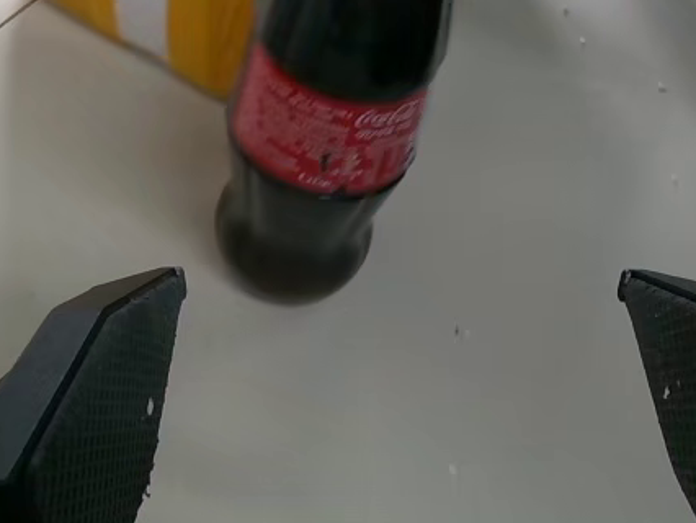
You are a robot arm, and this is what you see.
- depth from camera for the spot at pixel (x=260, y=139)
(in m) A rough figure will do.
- Its depth is about 0.16m.
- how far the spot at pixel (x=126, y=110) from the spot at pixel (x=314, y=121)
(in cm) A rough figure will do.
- ~13cm
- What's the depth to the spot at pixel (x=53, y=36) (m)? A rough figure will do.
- About 0.26m from the camera.
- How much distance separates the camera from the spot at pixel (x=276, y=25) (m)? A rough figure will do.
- 0.14m, roughly.
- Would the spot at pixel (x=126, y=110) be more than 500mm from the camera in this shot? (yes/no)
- no
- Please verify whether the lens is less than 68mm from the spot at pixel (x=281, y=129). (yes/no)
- no
